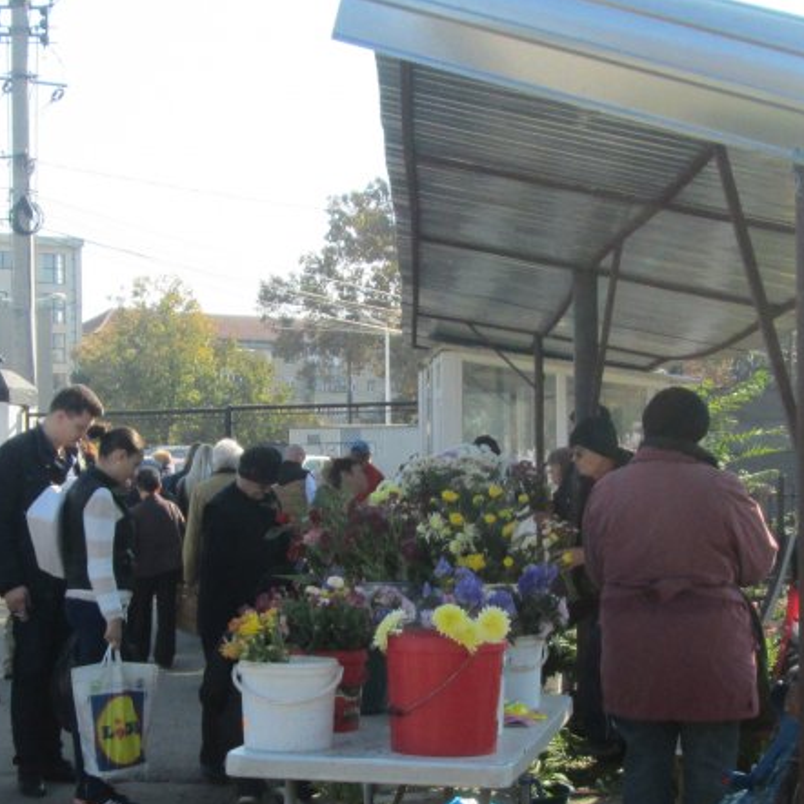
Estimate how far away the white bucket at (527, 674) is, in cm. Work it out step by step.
Edge pixels: (530, 636), (524, 711)
Physical size ≈ 22.7 cm
Size in the image = sqrt((530 - 524)^2 + (711 - 636)^2) = 75 px
Focal length ≈ 1600 px
Depth = focal length * physical size / size in the image = 1600 * 22.7 / 75 = 484.3 cm
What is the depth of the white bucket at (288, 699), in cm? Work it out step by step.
Edge pixels: (233, 676), (342, 676)
Physical size ≈ 28.0 cm
Size in the image = 342 - 233 = 109 px
Depth = focal length * physical size / size in the image = 1600 * 28.0 / 109 = 411.0 cm
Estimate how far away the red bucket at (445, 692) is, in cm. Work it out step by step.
Edge pixels: (435, 630), (435, 757)
Physical size ≈ 32.4 cm
Size in the image = 757 - 630 = 127 px
Depth = focal length * physical size / size in the image = 1600 * 32.4 / 127 = 408.2 cm
